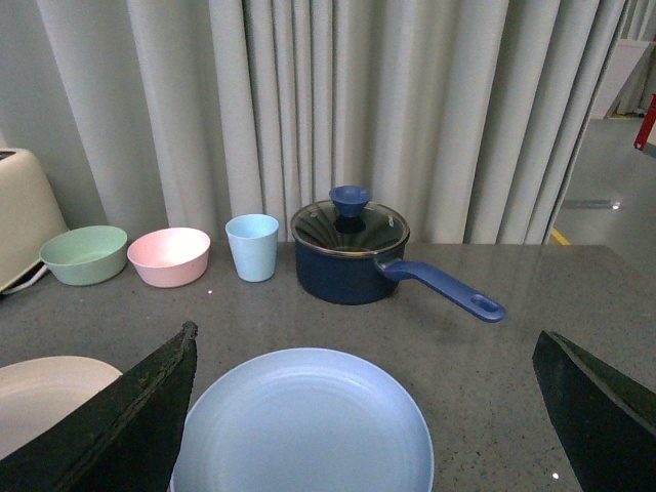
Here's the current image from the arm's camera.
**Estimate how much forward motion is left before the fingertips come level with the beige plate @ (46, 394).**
20.8 centimetres.

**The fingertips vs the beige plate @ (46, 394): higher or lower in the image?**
Higher.

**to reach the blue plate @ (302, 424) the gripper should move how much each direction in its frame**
Left by 3.3 centimetres / down by 27.6 centimetres / forward by 18.3 centimetres.

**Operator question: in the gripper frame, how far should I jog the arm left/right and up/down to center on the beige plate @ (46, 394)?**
Left by 29.7 centimetres / down by 26.5 centimetres.

